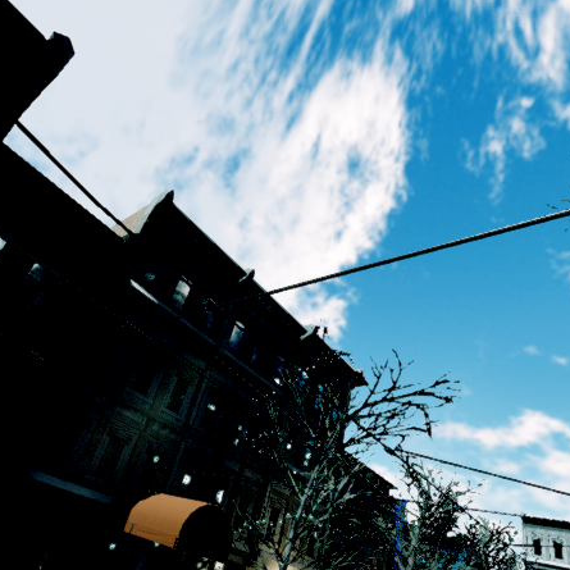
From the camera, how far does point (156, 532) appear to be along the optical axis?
976cm

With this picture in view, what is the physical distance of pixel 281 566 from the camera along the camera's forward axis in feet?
40.5

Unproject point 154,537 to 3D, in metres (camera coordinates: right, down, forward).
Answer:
(-3.41, 6.61, 9.70)

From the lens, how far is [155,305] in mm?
14753

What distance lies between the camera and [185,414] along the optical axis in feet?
49.5

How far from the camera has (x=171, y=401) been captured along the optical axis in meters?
14.7

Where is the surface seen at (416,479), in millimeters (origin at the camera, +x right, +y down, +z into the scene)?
(6457, 9896, 20174)

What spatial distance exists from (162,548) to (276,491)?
583cm

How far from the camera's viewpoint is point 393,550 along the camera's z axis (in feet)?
60.9

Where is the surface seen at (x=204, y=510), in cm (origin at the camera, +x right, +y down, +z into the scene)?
(-216, 603, 1008)

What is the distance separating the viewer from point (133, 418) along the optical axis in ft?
43.4

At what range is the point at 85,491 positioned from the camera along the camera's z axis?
11.2 metres

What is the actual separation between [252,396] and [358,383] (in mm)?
8701

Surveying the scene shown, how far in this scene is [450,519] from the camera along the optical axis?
73.8 ft
